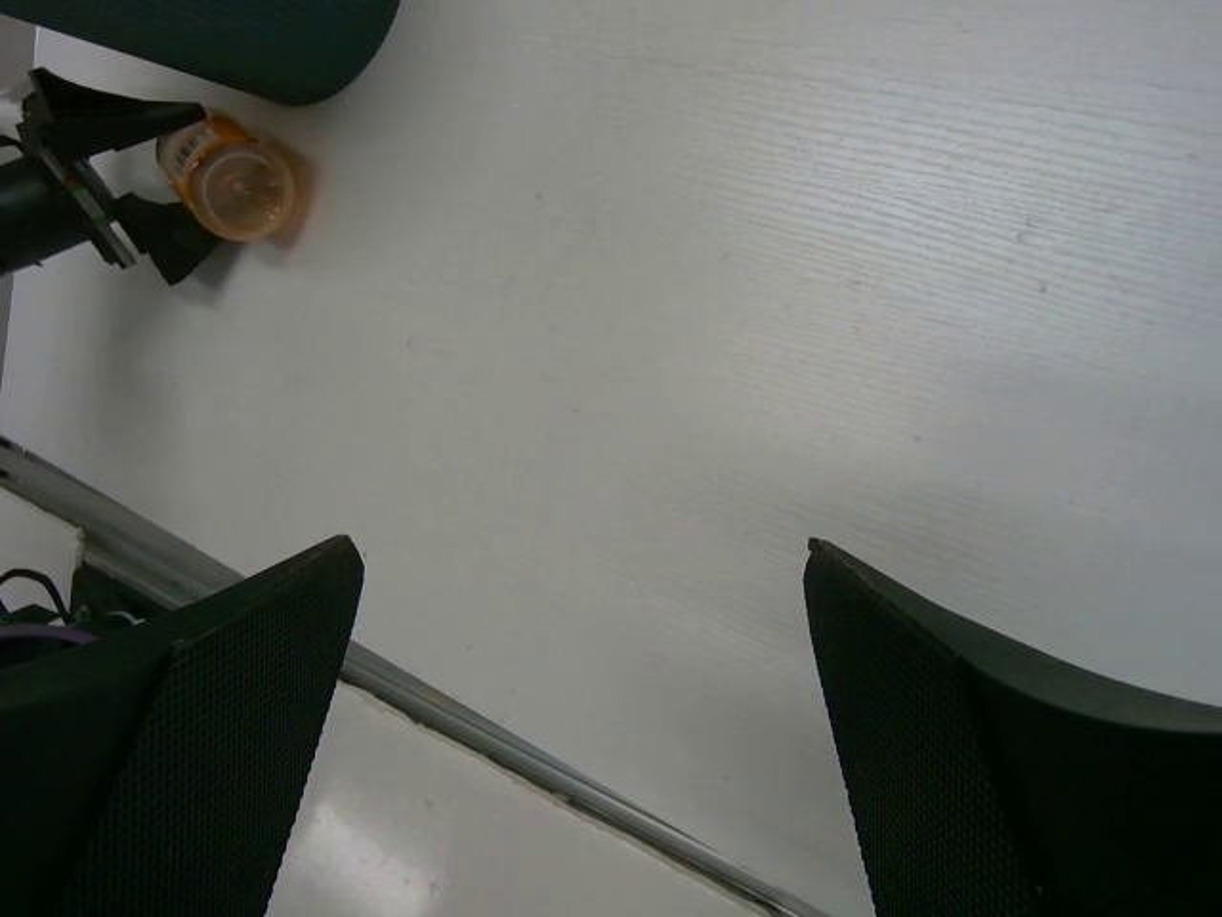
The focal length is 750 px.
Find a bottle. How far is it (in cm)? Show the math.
Pixel: (231, 180)
Edges: (192, 211), (260, 143)
Size in pixels = √((260 - 192)² + (211 - 143)²) = 96 px
Physical size ≈ 6.1 cm
Distance from the camera = focal length · physical size / size in pixels = 750 · 6.1 / 96 = 47.7 cm
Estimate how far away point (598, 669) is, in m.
0.418
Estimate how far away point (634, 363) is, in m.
0.398
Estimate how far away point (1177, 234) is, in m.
0.292
